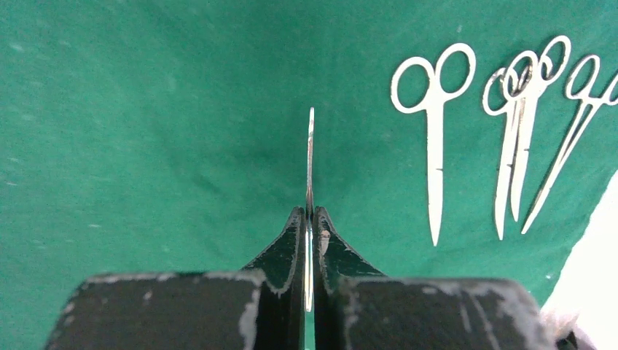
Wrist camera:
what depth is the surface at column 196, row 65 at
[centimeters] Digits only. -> 12.2
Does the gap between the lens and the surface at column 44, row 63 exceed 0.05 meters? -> Yep.
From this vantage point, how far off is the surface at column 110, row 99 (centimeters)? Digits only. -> 11.6
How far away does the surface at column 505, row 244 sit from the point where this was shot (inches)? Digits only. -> 10.3
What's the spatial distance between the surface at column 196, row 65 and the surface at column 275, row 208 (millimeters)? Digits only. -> 78
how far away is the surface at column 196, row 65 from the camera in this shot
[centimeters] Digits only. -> 12.1
